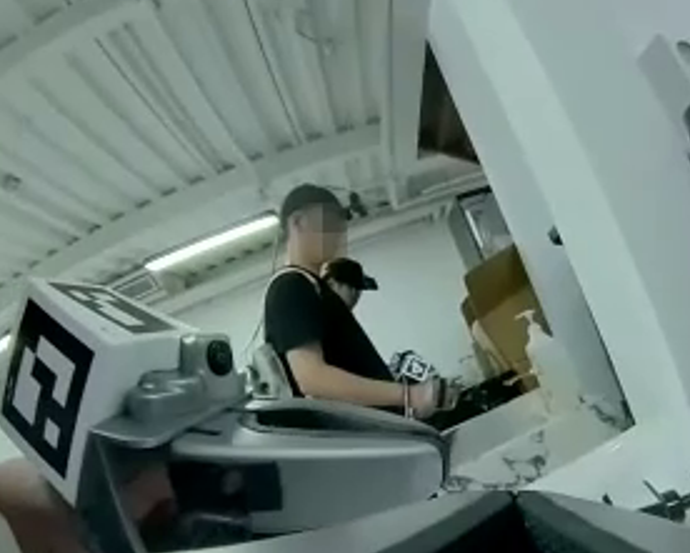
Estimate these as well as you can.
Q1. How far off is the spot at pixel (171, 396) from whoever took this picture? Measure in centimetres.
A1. approx. 16.5 centimetres

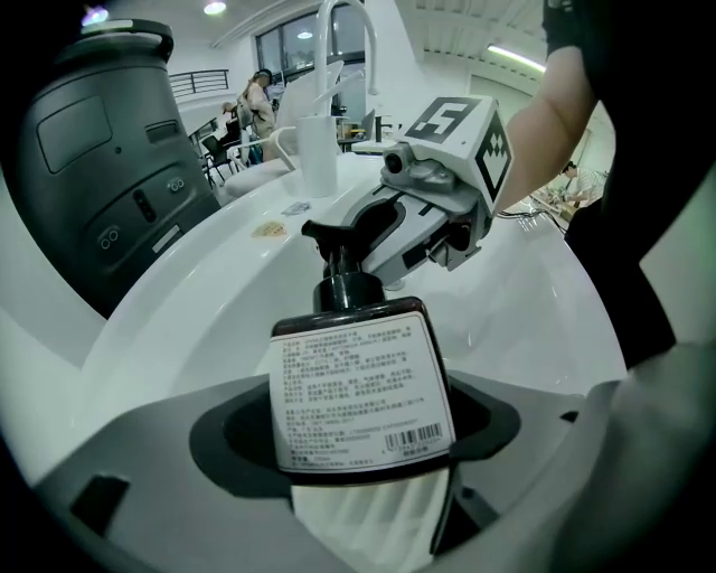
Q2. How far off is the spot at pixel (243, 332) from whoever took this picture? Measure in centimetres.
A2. approx. 12.8 centimetres

